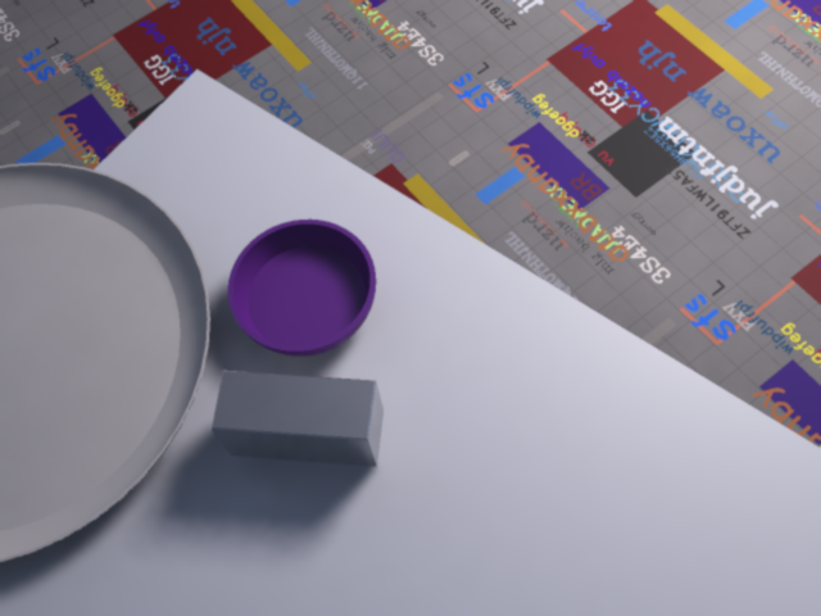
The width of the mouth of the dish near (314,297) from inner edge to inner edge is 7.4 cm.
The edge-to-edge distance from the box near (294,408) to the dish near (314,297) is 2.1 cm.
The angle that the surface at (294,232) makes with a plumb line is 12°.
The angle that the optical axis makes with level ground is 63°.
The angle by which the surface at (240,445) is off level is 90°.
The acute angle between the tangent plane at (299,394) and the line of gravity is 90°.
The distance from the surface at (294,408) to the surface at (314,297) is 8.7 cm.
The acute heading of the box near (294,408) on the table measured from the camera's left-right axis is 6°.
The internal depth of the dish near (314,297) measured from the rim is 1.6 cm.
